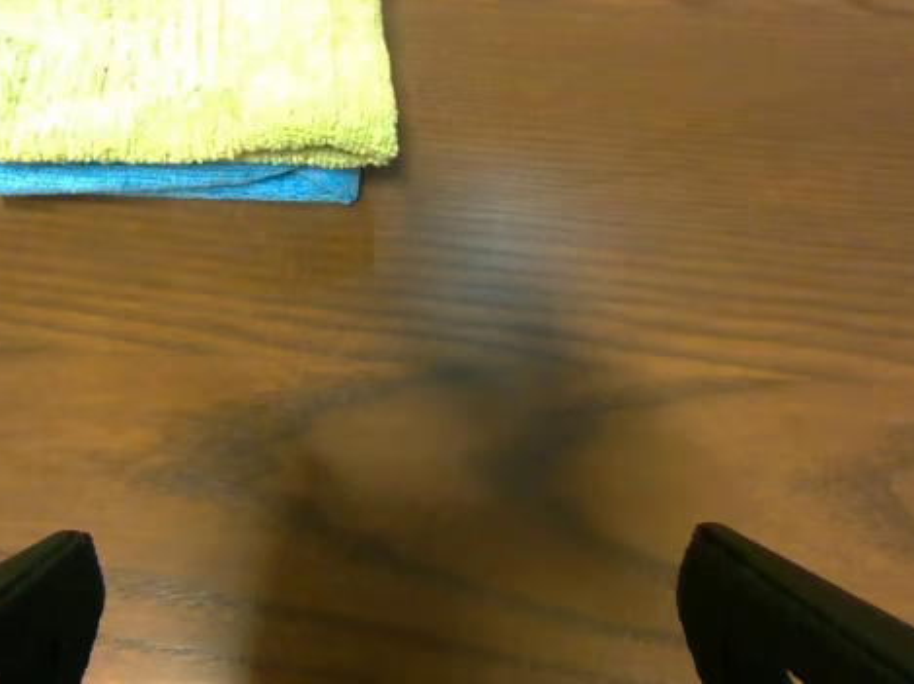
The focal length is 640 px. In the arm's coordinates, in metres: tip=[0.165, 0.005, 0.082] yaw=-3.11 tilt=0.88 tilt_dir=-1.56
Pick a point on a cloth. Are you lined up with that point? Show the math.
Cloth: pixel (47, 71)
Spot straight below the gripper: (365, 589)
Offset right in the image ≈ -0.104 m
Offset up in the image ≈ 0.147 m
Image right, in the arm's axes = (cos(yaw), sin(yaw)) = (cos(-3.11), sin(-3.11)) = (-1.000, -0.032)
Image up, in the arm's axes = (-sin(yaw), cos(yaw)) = (0.032, -1.000)
Move = offset right * image right + offset up * image up = -0.104 * (-1.000, -0.032) + 0.147 * (0.032, -1.000) = (0.109, -0.144) m
Target = tip + move = (0.165, 0.005) + (0.109, -0.144) = (0.274, -0.139) m
Distance to move = sqrt(0.109^2 + (-0.144)^2) = 0.181 m
Lined up (within 0.02 m)? 0.181 >= 0.02, so no
